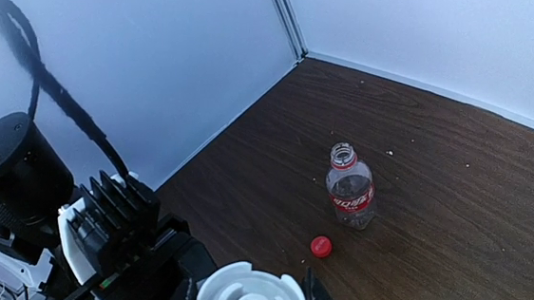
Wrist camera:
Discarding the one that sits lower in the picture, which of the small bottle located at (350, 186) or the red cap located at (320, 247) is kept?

The small bottle.

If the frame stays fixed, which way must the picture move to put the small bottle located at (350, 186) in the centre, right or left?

Left.

